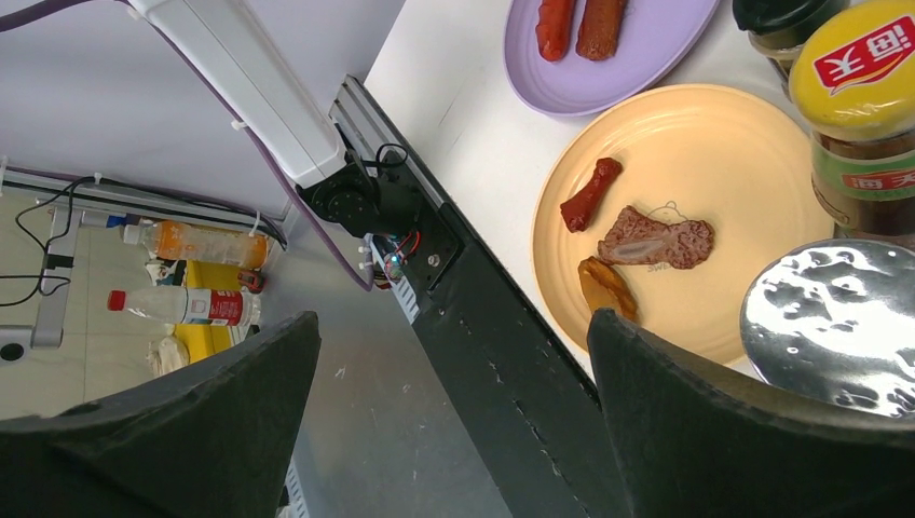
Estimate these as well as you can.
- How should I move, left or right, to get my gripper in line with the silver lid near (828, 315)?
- Right
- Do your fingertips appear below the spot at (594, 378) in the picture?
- No
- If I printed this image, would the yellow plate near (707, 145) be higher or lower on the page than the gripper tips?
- Higher
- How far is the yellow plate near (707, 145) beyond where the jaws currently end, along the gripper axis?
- 18.0cm
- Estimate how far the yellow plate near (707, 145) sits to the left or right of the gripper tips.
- Right 17.0cm
